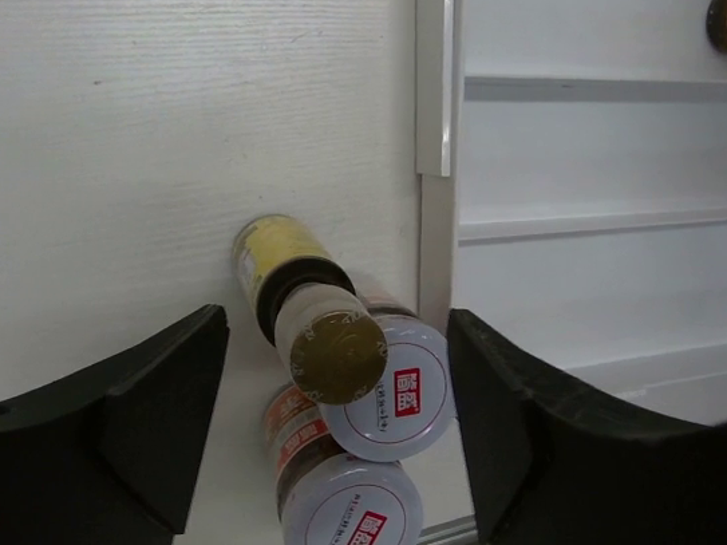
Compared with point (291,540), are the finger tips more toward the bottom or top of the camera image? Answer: The finger tips are nearer the top of the camera image than point (291,540).
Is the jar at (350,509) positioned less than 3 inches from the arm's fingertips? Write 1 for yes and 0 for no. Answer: 0
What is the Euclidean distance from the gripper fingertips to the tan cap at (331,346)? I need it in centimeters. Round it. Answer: It's 1 centimeter.
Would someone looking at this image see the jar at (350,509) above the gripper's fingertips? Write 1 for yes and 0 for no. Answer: 0.
